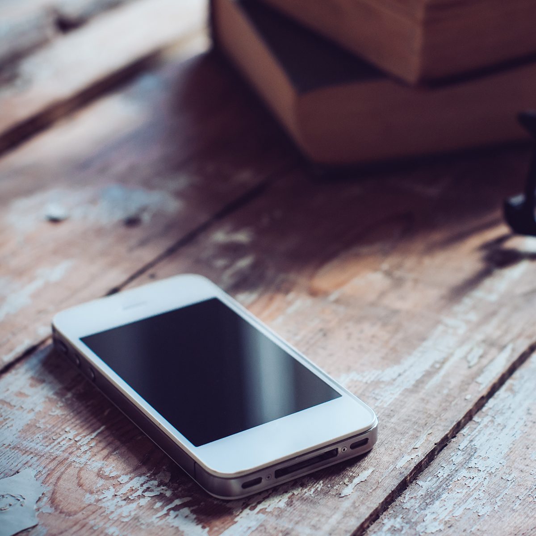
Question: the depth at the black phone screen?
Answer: 396mm

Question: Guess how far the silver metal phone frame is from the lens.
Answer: 364mm

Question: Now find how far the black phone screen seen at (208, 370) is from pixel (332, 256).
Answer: 106mm

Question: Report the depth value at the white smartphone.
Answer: 389mm

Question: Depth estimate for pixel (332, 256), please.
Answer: 481mm

